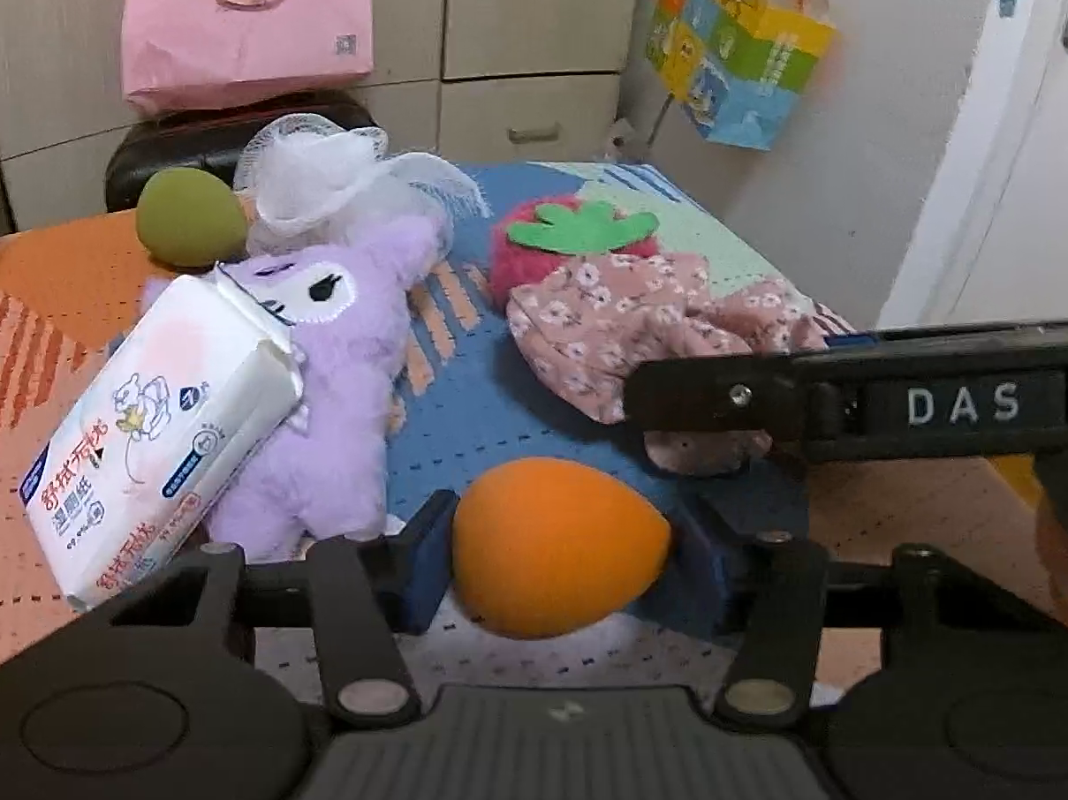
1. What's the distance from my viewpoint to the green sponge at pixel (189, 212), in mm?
227 millimeters
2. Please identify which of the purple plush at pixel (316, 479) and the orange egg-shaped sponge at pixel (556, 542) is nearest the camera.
the orange egg-shaped sponge
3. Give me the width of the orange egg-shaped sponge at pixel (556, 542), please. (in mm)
43 millimeters
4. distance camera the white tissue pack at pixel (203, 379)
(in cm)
13 centimeters
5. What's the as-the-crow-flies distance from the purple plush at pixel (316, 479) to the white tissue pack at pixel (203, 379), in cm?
4 centimeters
